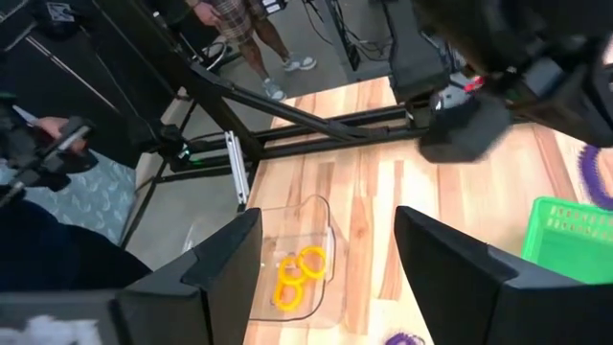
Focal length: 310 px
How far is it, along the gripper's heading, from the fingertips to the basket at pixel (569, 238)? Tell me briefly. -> About 0.226 metres.
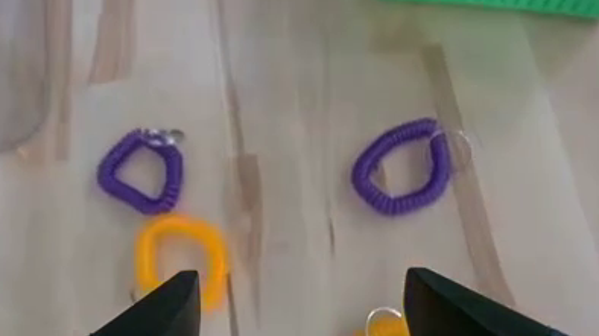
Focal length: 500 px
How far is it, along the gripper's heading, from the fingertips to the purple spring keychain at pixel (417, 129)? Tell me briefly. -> About 0.157 metres.
